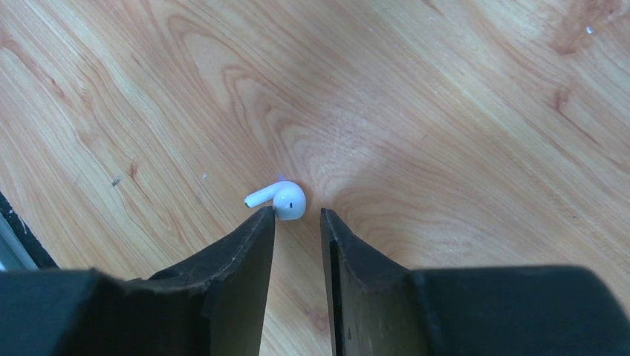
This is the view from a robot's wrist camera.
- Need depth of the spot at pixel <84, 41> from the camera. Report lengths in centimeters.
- ~18.2 centimeters.
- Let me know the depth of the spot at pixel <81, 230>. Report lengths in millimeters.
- ~194 millimeters.
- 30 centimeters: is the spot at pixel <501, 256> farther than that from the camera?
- No.
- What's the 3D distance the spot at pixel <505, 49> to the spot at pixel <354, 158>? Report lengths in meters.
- ~0.075 meters.
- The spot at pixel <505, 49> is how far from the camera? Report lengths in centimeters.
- ~12.7 centimeters.
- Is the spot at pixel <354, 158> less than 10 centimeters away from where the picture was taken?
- No.
